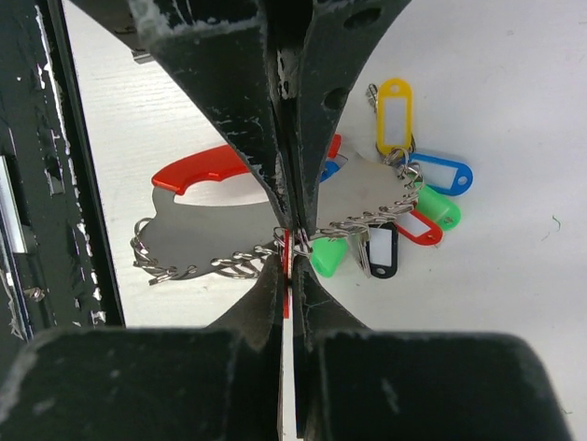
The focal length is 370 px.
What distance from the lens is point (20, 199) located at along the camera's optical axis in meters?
0.257

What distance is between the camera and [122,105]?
0.802 ft

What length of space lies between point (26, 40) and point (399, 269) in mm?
293

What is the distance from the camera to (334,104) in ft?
0.334

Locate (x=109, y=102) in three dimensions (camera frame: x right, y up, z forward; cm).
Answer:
(-12.4, 8.0, 24.5)

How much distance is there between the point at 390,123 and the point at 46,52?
23.3cm

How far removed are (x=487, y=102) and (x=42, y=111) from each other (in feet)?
0.970

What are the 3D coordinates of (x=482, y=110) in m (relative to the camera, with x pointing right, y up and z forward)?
(0.121, 0.070, 0.231)

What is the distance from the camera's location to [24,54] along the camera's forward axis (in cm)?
24.1

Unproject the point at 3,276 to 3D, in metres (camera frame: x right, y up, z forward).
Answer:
(-0.210, -0.040, 0.262)

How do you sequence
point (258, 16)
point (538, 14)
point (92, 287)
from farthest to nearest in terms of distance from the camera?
1. point (92, 287)
2. point (538, 14)
3. point (258, 16)

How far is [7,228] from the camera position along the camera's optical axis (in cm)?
26.0

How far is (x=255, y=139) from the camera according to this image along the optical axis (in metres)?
0.105

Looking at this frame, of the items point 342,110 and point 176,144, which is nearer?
point 342,110

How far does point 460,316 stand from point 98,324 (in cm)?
26.1

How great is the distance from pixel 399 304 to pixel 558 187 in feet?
0.422

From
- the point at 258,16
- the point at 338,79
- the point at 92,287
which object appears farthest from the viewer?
the point at 92,287

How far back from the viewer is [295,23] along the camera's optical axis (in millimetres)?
76

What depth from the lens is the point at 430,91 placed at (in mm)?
231

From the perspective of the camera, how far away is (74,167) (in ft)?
0.828

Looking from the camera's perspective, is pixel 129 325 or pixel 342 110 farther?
pixel 129 325

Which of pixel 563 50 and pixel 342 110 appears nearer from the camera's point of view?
pixel 342 110

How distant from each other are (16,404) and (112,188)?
0.820 ft
